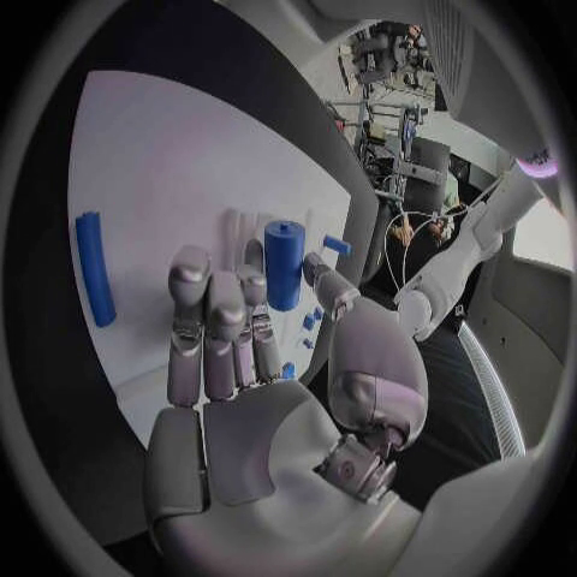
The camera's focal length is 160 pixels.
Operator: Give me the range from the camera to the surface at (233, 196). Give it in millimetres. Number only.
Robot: 119
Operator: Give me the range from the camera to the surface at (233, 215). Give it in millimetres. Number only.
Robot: 125
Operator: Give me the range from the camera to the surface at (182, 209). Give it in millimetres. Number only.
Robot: 92
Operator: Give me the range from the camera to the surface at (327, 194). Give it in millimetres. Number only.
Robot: 227
